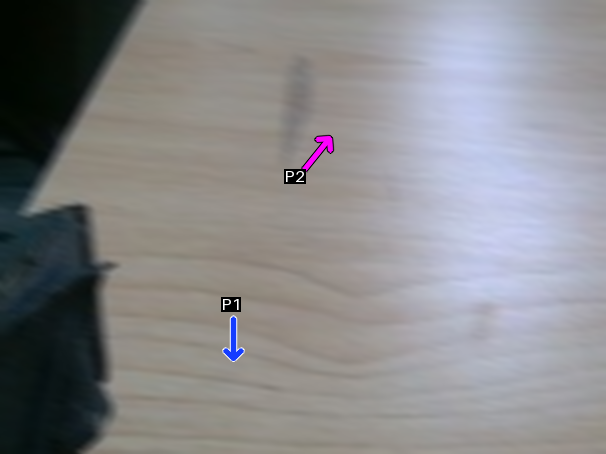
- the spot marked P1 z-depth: 182 mm
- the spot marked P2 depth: 273 mm
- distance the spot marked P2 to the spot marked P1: 112 mm
